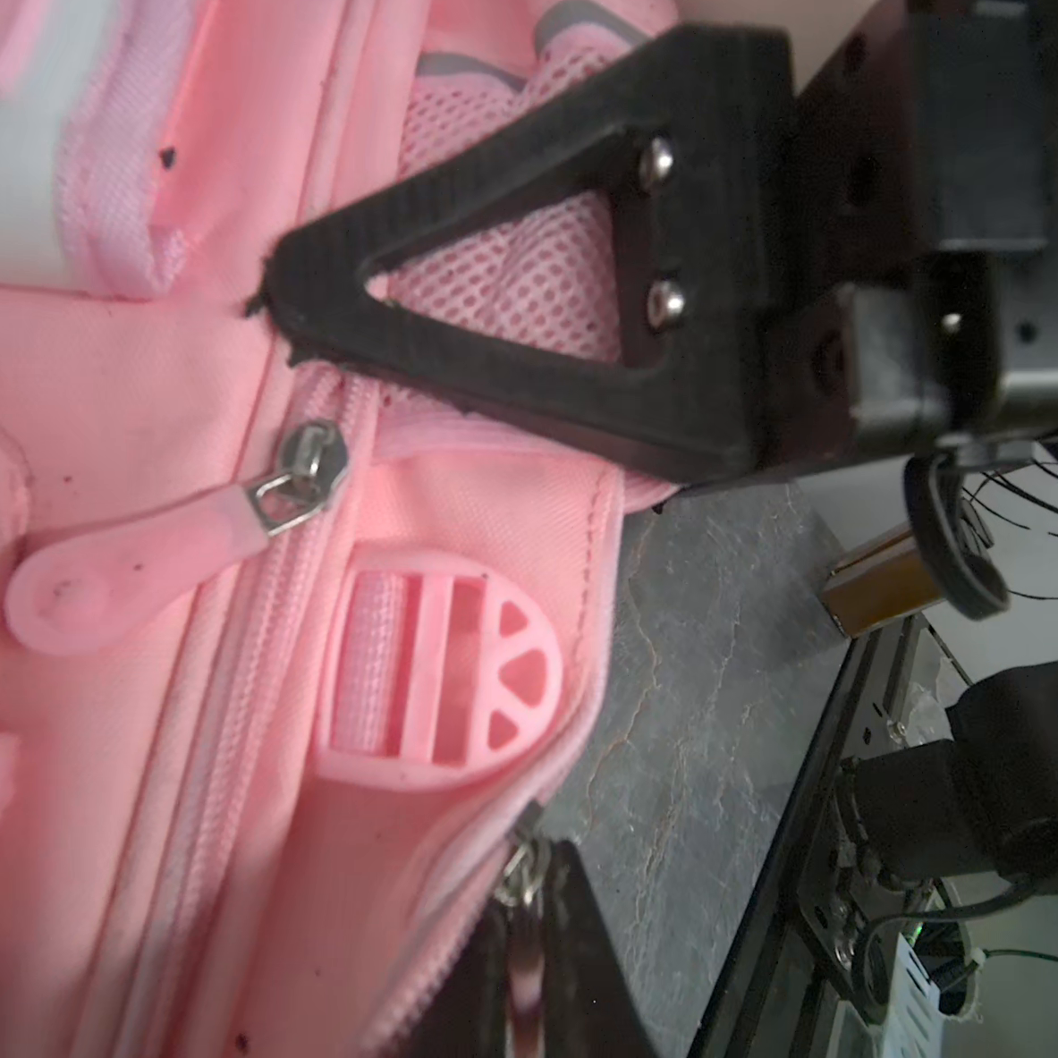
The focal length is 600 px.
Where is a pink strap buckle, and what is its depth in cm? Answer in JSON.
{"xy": [441, 687], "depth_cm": 10.2}
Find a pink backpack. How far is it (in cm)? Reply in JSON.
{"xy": [106, 761], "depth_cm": 8.6}
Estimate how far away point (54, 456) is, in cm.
9.3
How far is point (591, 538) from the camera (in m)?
0.114
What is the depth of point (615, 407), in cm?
9.5
